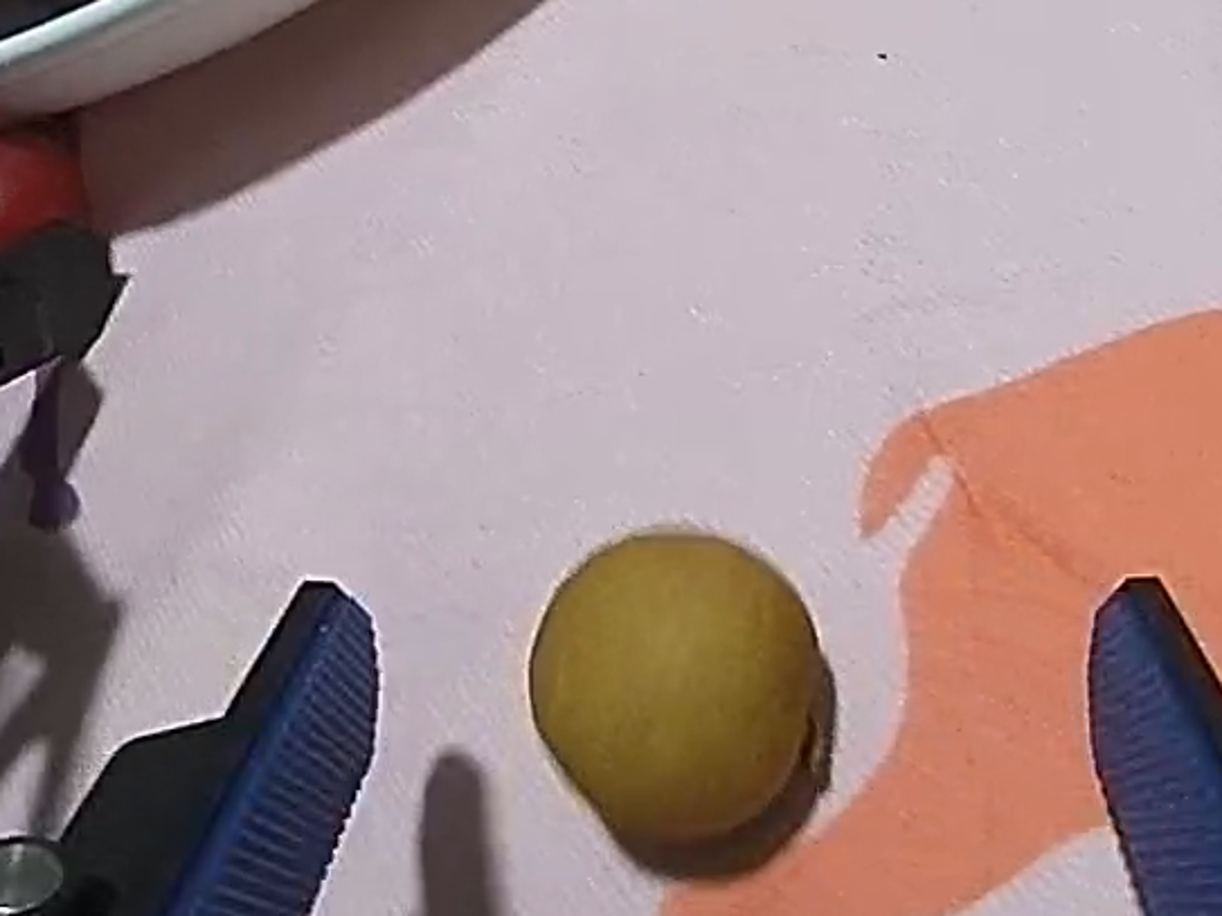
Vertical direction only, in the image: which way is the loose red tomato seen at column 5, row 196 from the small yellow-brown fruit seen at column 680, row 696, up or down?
up
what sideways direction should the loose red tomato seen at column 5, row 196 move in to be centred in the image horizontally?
right
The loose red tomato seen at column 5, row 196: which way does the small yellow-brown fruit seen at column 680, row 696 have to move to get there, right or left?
left
